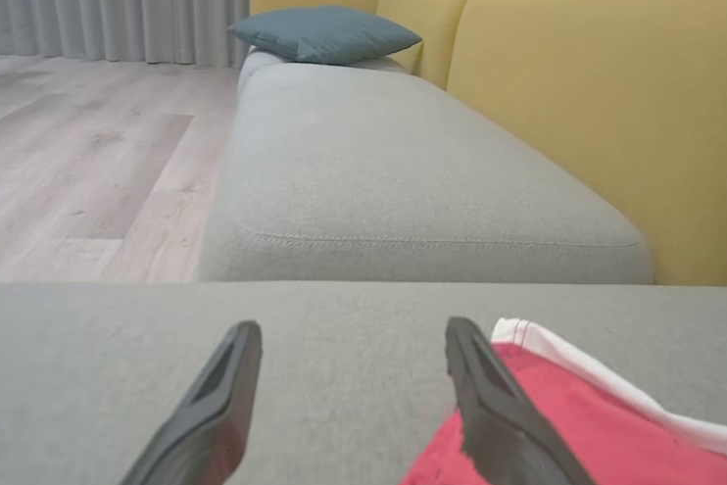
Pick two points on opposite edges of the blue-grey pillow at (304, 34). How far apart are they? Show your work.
Real span ≈ 61.5 cm
Opposite edges: (234, 34), (416, 34)
Span in pixels = 416 - 234 = 182 px
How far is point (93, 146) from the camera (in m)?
1.672
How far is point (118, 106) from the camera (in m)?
2.161
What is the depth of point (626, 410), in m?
0.227
